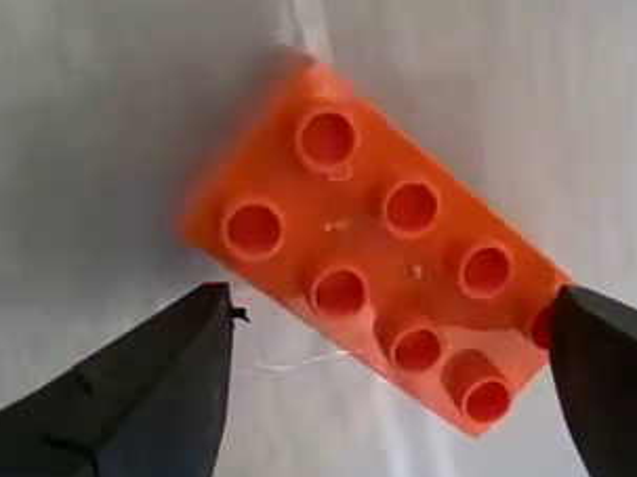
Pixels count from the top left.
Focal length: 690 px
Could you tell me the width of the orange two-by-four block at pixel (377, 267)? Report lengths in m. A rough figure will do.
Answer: I'd put it at 0.03 meters.
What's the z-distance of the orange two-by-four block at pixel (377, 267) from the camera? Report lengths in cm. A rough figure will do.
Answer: Roughly 10 centimeters from the viewpoint.
